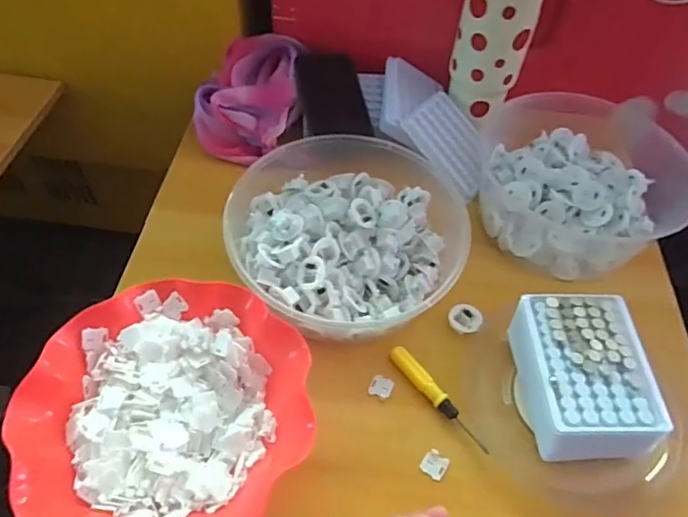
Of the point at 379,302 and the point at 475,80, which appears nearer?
the point at 379,302

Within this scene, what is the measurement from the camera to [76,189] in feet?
4.083

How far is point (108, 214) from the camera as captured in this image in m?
1.307

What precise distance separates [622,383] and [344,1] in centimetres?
58.7

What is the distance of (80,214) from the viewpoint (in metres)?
1.271

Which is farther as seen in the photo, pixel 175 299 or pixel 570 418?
pixel 175 299

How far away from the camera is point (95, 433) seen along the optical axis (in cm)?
42.2

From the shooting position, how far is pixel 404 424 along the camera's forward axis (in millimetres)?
487

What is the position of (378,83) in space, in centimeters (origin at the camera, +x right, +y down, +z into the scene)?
(4.6, -23.7, 72.5)

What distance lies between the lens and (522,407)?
1.603 feet

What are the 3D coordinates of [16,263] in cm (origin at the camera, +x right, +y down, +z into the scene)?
(-70.7, 1.1, 116.1)

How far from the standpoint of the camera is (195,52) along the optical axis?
1246 millimetres

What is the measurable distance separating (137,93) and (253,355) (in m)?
0.955

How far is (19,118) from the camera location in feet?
2.781

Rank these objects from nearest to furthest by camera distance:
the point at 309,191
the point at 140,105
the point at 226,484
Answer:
the point at 226,484 → the point at 309,191 → the point at 140,105

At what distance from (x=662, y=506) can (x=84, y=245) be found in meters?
1.230

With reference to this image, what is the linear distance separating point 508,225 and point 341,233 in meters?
0.194

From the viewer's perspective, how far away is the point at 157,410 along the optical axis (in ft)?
1.462

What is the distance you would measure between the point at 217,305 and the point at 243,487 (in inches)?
6.16

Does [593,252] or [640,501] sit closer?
[640,501]

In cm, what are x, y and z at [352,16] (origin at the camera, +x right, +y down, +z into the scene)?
(1.3, -33.7, 74.4)

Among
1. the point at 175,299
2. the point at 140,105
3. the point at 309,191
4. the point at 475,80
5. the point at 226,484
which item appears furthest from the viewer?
the point at 140,105

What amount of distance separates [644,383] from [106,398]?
447 mm
